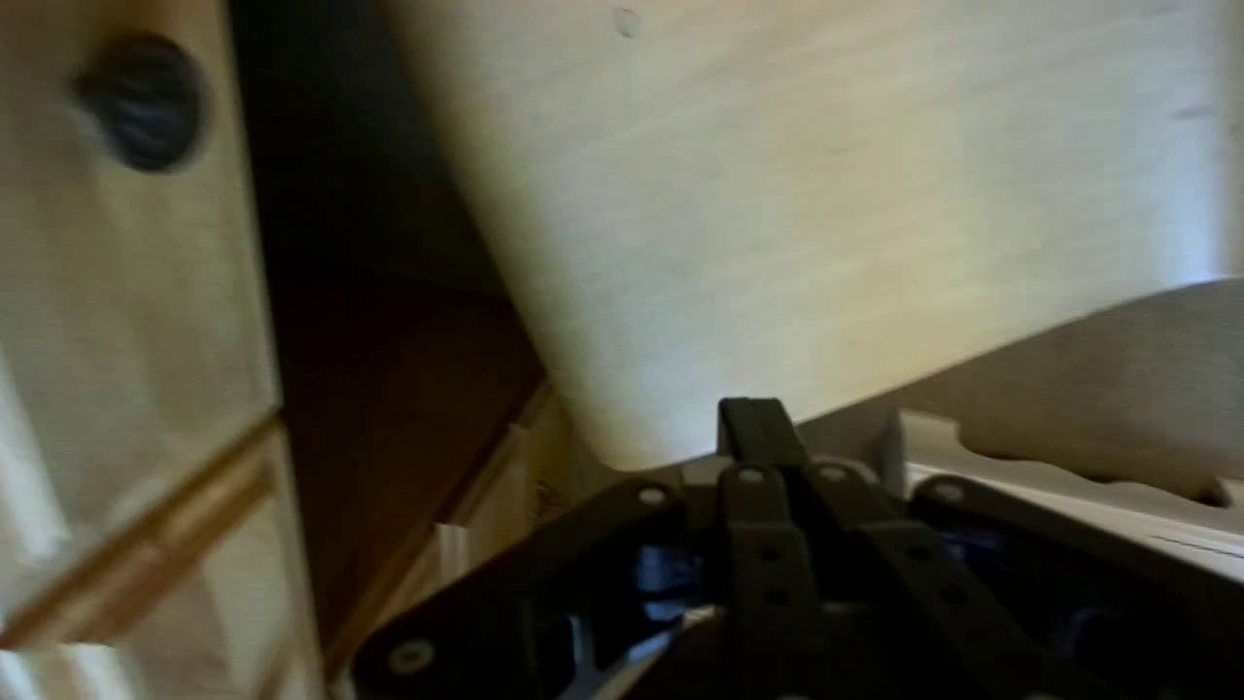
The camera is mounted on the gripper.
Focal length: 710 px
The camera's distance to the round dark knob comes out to 0.161 metres.
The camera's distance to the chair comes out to 0.398 metres.
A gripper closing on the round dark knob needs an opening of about 0.027 metres.
